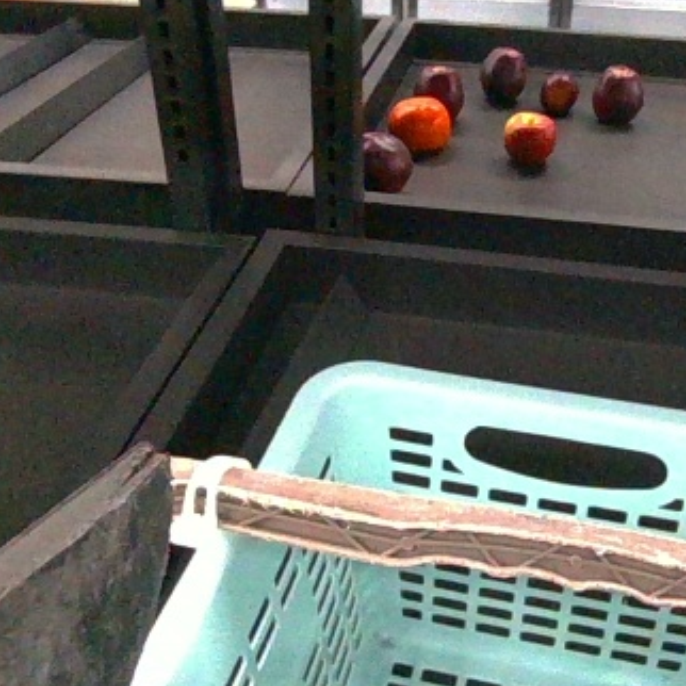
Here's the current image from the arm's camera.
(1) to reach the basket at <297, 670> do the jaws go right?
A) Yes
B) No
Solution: B
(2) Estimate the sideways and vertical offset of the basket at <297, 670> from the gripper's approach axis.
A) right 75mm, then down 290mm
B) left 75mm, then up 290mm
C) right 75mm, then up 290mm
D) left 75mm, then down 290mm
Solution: D
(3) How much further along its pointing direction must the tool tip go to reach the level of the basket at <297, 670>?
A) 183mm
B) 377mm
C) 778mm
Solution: A
